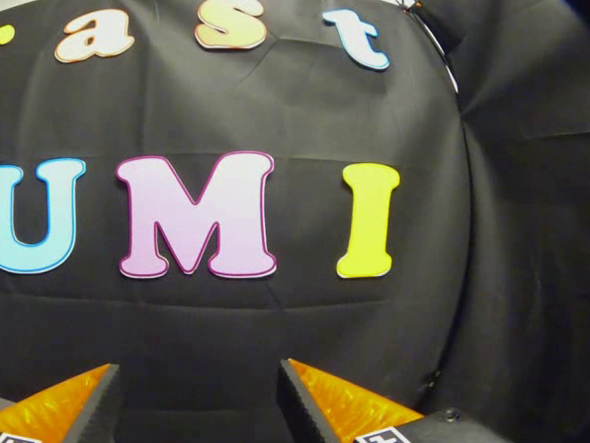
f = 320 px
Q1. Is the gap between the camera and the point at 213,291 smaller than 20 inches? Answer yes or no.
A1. no

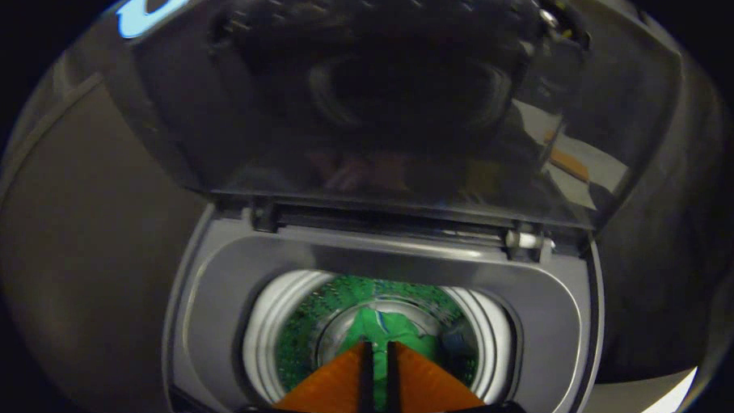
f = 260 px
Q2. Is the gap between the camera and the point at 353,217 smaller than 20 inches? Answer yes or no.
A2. yes

